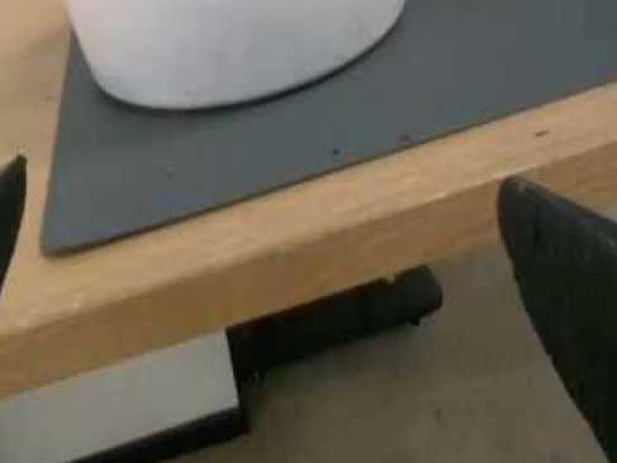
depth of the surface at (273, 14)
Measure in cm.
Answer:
27
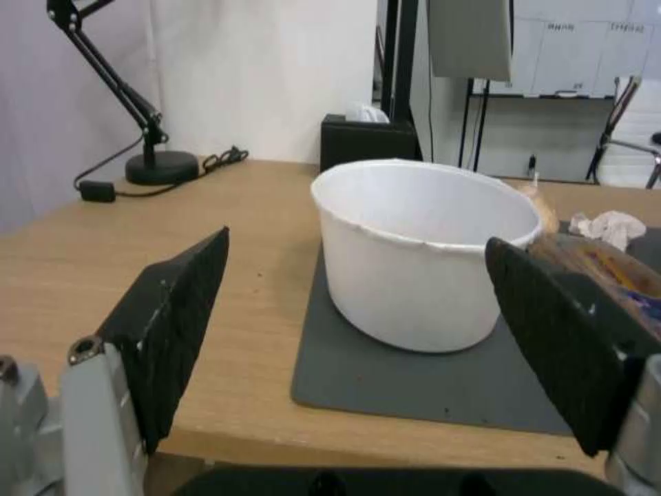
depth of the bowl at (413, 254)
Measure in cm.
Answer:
26
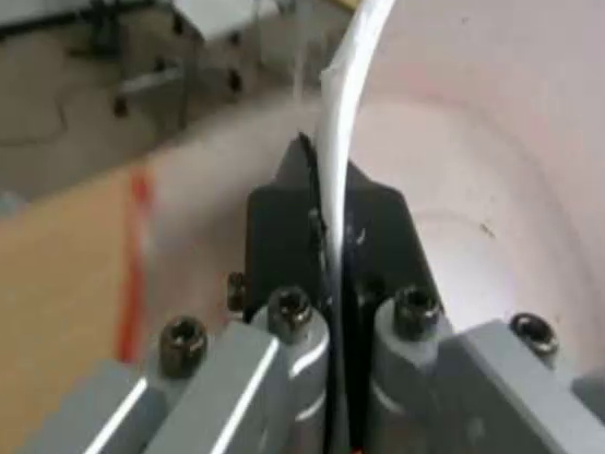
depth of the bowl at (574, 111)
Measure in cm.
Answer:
23
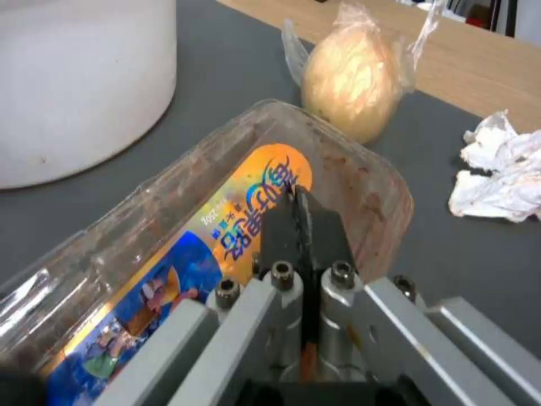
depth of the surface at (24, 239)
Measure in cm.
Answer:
16
